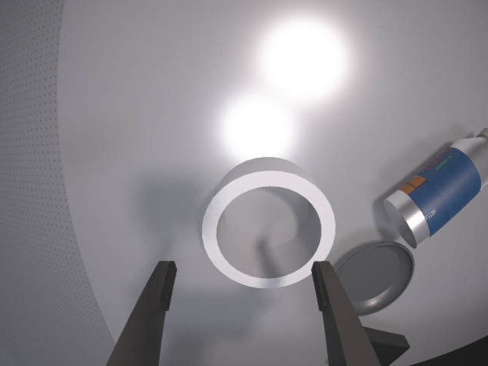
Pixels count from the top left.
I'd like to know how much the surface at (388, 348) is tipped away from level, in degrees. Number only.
1

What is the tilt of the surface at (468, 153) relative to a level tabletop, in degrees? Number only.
56

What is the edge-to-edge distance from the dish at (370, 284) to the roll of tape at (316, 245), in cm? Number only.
4

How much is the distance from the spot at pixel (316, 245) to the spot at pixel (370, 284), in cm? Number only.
12

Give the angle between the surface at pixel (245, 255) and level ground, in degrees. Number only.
90

